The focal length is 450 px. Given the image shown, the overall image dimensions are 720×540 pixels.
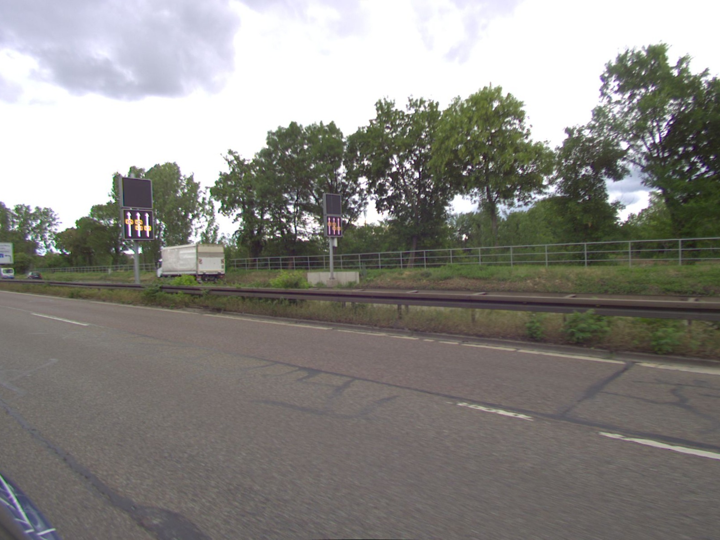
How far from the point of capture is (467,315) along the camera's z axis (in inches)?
414

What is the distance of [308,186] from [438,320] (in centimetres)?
3462

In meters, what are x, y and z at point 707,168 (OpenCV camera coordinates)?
(18.90, -5.36, 24.12)

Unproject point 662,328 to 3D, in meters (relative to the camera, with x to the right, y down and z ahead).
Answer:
(4.87, 0.92, 7.16)

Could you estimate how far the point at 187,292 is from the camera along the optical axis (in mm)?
17961

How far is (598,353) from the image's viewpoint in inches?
294

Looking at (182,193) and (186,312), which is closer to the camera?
(186,312)

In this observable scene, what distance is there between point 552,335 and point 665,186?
2004 cm

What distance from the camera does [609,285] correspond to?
20.1 meters

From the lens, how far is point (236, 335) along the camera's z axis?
11.0 m

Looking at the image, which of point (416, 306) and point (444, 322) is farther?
point (416, 306)

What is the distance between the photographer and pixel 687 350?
6.92 metres

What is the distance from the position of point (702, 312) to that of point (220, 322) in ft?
39.0

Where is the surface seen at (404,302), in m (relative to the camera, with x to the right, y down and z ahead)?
(1.07, 0.76, 10.78)

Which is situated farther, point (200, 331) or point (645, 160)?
point (645, 160)

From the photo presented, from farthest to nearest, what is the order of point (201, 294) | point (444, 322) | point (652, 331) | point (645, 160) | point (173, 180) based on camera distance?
point (173, 180) → point (645, 160) → point (201, 294) → point (444, 322) → point (652, 331)

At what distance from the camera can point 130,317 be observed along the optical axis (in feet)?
52.3

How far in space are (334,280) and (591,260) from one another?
1730 centimetres

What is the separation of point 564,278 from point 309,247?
98.6 ft

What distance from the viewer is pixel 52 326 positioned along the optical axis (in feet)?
45.7

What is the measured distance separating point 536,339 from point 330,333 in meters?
4.71

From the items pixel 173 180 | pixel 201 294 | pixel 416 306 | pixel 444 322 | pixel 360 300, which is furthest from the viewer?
pixel 173 180

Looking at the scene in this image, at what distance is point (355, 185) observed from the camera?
37.0 metres
